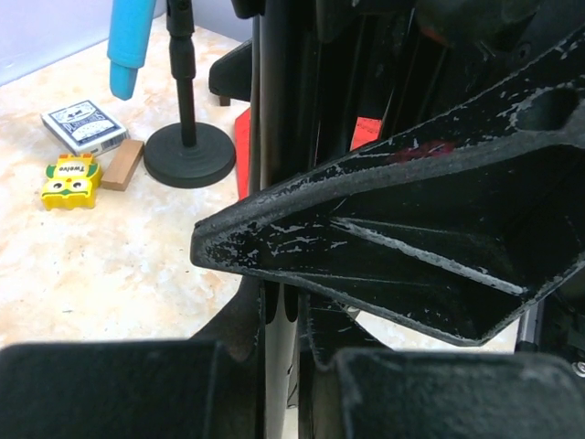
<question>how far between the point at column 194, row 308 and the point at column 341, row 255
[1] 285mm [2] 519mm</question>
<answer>1</answer>
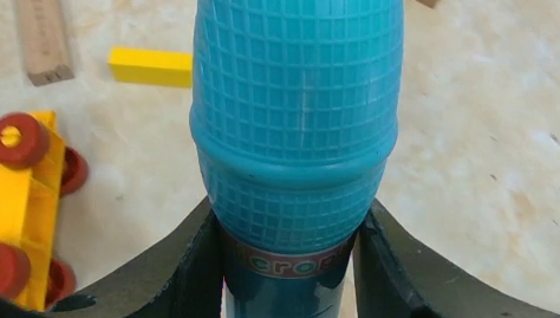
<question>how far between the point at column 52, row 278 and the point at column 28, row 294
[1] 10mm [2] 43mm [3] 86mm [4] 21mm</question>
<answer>4</answer>
